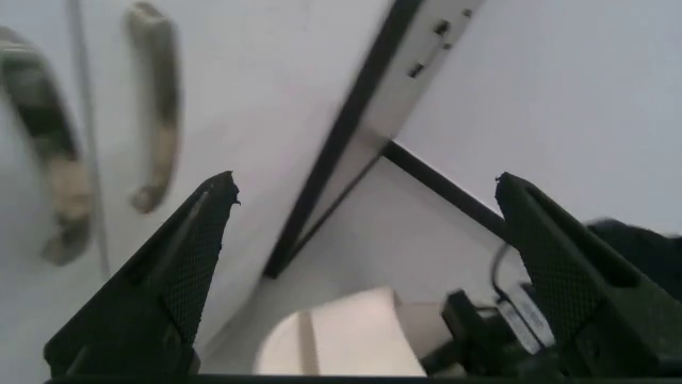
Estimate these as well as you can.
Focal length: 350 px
Input: I'd like to know which is nearer the camera: the spot at (290,238) or the spot at (610,63).
a: the spot at (290,238)
b: the spot at (610,63)
Output: a
Input: Find which of the spot at (564,166) and the spot at (567,44) lies farther from the camera.
a: the spot at (567,44)
b: the spot at (564,166)
Output: b
Input: what is distance of the spot at (484,118) to the camera
a: 43.1 cm
b: 91.7 cm
Output: b
Input: From where this photo was taken, how far away is the spot at (531,88)?
a: 82.8 cm
b: 40.6 cm
Output: a
Input: Depth of the spot at (510,99) from the viewer?
a: 86.2 cm
b: 180.4 cm
Output: a
Input: Could you work out the distance between the spot at (567,44) and the spot at (610,63)?
a: 1.0 cm
b: 2.1 cm
c: 4.6 cm
d: 10.1 cm
Output: d
